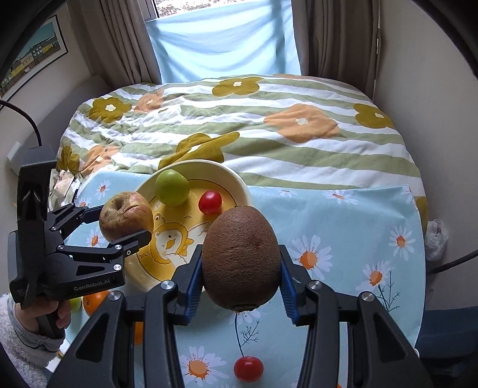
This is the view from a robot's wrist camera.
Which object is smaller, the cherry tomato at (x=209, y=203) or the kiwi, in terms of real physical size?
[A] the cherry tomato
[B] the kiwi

[A]

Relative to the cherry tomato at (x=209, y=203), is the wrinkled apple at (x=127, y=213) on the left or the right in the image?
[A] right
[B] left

[B]

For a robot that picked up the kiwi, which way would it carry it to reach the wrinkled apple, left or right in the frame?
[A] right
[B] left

[B]

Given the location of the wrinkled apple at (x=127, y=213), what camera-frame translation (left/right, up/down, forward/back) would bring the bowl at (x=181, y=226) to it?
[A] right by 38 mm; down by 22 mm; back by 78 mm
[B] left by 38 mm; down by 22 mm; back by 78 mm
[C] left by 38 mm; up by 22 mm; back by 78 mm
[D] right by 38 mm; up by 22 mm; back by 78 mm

[C]

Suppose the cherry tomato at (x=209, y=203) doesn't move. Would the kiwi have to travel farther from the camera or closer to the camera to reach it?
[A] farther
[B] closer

[A]

